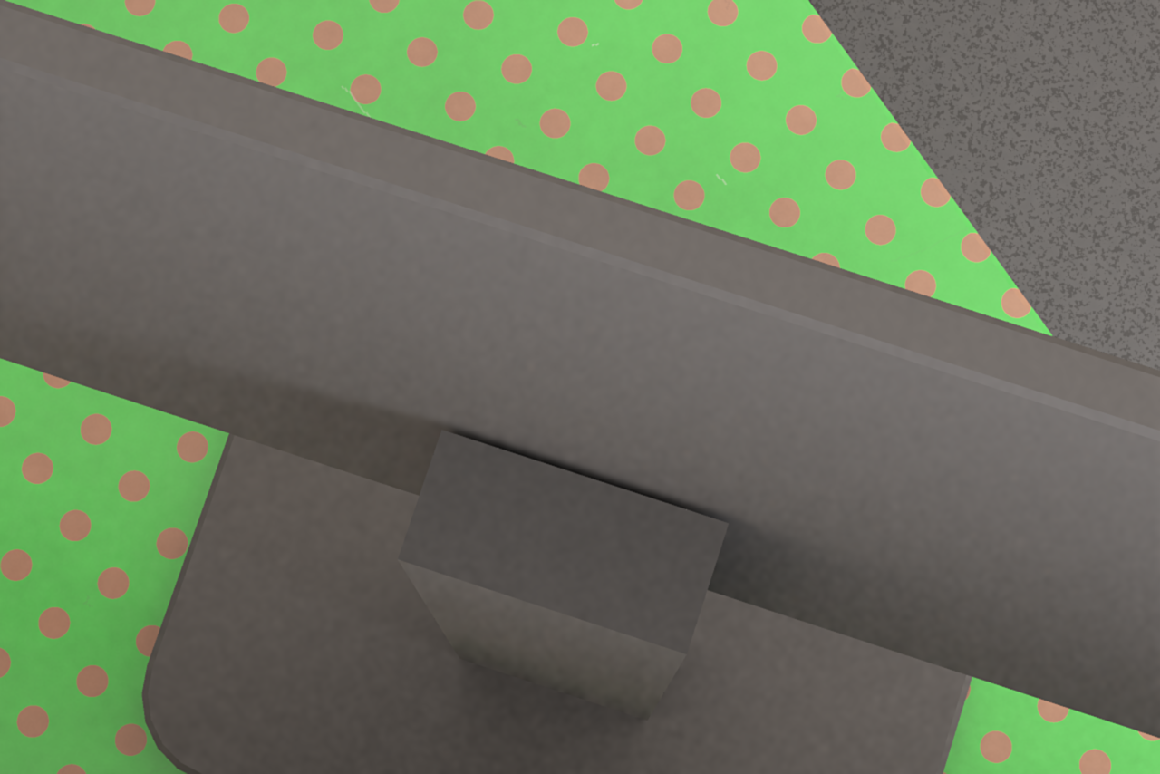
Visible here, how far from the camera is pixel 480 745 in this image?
75.6cm

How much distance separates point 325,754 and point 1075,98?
888mm

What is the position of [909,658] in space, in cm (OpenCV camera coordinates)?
(9.2, 7.6, 76.0)

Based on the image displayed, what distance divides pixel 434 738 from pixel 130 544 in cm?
10.4

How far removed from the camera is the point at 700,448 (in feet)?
1.413

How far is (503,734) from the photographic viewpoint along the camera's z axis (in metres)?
0.757

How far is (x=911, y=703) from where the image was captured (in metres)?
0.758

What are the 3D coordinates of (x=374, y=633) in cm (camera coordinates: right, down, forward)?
(-5.7, 6.9, 76.1)

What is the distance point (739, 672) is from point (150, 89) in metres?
0.463

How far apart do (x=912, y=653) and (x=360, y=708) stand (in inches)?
7.63

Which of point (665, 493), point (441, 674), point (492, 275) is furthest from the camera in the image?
point (441, 674)

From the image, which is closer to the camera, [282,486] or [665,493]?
[665,493]

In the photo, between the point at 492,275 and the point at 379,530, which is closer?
the point at 492,275

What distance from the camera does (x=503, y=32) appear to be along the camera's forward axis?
800mm

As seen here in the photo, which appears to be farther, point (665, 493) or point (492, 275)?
point (665, 493)

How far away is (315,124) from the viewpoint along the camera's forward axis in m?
0.320

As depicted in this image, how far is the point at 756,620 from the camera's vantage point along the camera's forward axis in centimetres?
76.2

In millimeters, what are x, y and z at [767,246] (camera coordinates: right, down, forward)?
(22, -16, 319)

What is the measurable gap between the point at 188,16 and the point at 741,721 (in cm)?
26.1

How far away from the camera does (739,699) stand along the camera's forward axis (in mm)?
759

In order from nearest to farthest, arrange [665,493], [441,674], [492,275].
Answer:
1. [492,275]
2. [665,493]
3. [441,674]

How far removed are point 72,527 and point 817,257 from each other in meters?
0.227

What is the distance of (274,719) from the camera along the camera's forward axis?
0.757 m
